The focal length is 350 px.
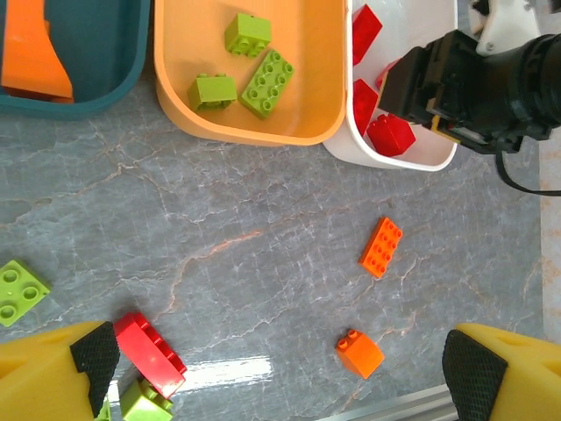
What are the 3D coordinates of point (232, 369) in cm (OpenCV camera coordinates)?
(-4.0, 14.4, 31.2)

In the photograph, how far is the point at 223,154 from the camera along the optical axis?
12.48 inches

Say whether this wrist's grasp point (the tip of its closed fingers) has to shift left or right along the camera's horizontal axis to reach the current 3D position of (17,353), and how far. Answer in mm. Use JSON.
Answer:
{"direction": "left", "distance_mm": 55}

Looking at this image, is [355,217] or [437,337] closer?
[355,217]

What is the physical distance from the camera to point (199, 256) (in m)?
0.302

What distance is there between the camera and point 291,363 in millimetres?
341

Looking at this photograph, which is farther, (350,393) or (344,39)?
(350,393)

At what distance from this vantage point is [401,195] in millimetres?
425

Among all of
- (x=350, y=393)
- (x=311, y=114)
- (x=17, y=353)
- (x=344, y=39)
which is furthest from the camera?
(x=350, y=393)

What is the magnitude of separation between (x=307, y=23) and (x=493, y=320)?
48.4cm

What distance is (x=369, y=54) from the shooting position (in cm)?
40.2

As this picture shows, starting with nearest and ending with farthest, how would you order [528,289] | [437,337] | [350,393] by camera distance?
[350,393] < [437,337] < [528,289]

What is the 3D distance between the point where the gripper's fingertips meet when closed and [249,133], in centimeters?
19.0

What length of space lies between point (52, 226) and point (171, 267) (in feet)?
0.305

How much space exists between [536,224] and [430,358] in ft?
1.056

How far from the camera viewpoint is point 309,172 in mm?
361

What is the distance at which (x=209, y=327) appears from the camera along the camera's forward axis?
11.96 inches

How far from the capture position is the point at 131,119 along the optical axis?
281 mm

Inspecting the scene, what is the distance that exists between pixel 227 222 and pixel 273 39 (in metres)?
0.189

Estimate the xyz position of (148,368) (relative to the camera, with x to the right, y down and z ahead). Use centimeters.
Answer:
(-9.3, 11.5, 24.9)

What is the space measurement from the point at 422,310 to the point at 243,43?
0.372 m

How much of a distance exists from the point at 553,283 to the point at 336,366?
49.6cm

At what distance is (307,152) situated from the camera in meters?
0.361

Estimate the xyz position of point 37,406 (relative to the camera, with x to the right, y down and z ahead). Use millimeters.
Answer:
(-45, 37, 64)

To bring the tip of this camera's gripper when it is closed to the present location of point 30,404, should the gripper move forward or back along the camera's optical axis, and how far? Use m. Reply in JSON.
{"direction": "back", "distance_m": 0.031}

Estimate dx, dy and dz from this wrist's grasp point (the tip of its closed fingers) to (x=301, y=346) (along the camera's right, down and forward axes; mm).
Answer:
(24, 101, 254)

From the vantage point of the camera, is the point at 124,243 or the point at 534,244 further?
the point at 534,244
